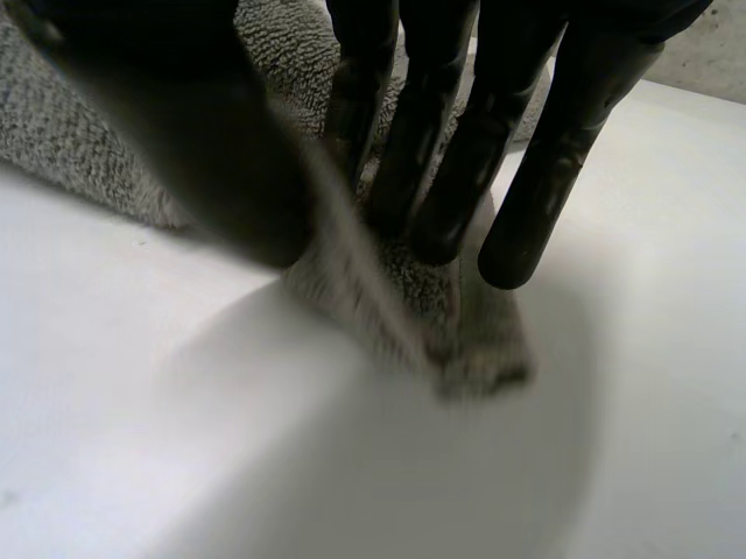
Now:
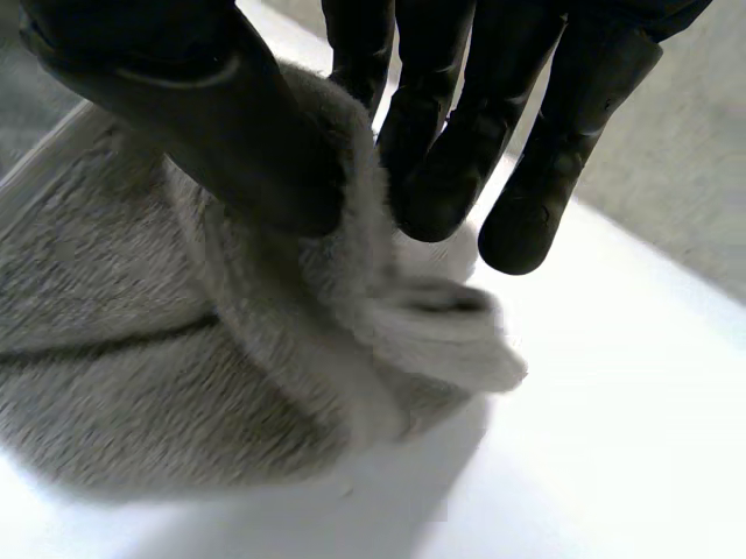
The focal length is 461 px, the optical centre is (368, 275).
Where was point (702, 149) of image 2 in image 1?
out of view
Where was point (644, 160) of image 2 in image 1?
out of view
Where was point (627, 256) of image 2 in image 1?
out of view
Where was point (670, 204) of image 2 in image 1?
out of view
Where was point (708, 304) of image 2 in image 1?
out of view
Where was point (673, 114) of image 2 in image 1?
out of view
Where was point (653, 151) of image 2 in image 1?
out of view
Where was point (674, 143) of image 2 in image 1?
out of view
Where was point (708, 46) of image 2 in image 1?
out of view
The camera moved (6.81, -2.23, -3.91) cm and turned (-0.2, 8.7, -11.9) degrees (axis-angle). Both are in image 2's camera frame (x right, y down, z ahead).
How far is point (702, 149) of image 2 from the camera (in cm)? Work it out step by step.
In image 1: out of view, so can't triangulate
Estimated depth ~ 52.2 cm
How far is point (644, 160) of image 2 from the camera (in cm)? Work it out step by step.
In image 1: out of view, so can't triangulate
Estimated depth ~ 55.6 cm
